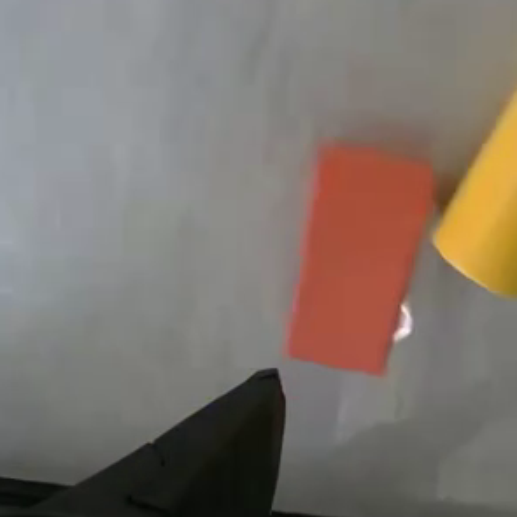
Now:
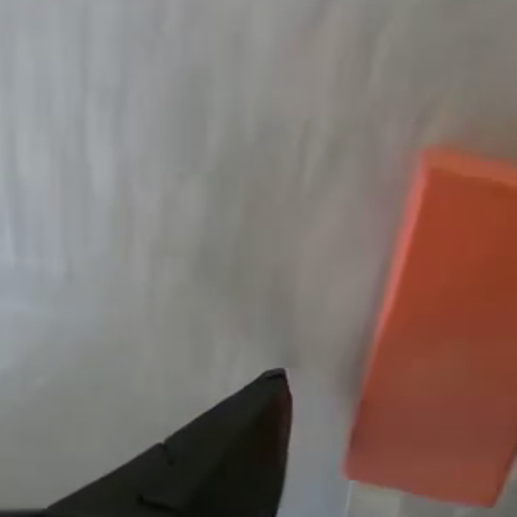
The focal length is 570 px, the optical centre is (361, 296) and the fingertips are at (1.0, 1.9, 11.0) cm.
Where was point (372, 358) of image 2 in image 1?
[298, 285]
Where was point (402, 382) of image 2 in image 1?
[317, 295]
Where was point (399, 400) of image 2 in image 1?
[318, 310]
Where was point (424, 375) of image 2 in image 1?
[331, 291]
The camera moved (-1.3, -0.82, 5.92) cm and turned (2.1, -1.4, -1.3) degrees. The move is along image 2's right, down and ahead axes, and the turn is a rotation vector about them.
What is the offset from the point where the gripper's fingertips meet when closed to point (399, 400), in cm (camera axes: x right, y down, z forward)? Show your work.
In image 1: (318, 310)
Lens distortion: small
Corrected for the turn = (318, 310) rotated by (-2.1, 1.4, 1.3) degrees = (331, 330)
Shift in y = 330 − 400 = -70 px
Pixels from centre = 330 − 296 = 34 px
Depth = (focal length × move down − pixels from centre × move ahead) ÷ shift = (570 × (-0.82) − 34 × 5.92) ÷ (-70) = (-467.4 − 201.28) ÷ (-70) = -668.68 ÷ (-70) = 9.6 cm
Right of the camera = (x − centre x) × depth ÷ focal length = (399 − 361) × 9.6 ÷ 570 = 0.6 cm
Down from the camera = (y − centre y) × depth ÷ focal length = (400 − 296) × 9.6 ÷ 570 = 1.8 cm
From the fingertips = (right, down, depth) − fingertips = (0.6, 1.8, 9.6) − (1.0, 1.9, 11.0) = (-0.4, -0.1, -1.4) cm
Is that point where the fingertips would close? yes
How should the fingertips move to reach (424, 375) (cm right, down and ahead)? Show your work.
In image 1: (331, 291)
Lens distortion: small
Corrected for the turn = (331, 291) rotated by (-2.1, 1.4, 1.3) degrees = (345, 311)
Shift in x = 345 − 424 = -79 px
Pixels from centre = 345 − 361 = -16 px
Depth = (focal length × move right − pixels from centre × move ahead) ÷ shift = (570 × (-1.3) − (-16) × 5.92) ÷ (-79) = (-741 − (-94.72)) ÷ (-79) = -646.28 ÷ (-79) = 8.2 cm
Right of the camera = (x − centre x) × depth ÷ focal length = (424 − 361) × 8.2 ÷ 570 = 0.9 cm
Down from the camera = (y − centre y) × depth ÷ focal length = (375 − 296) × 8.2 ÷ 570 = 1.1 cm
From the fingertips = (right, down, depth) − fingertips = (0.9, 1.1, 8.2) − (1.0, 1.9, 11.0) = (-0.1, -0.8, -2.8) cm
Is that point where the fingertips would close? maybe
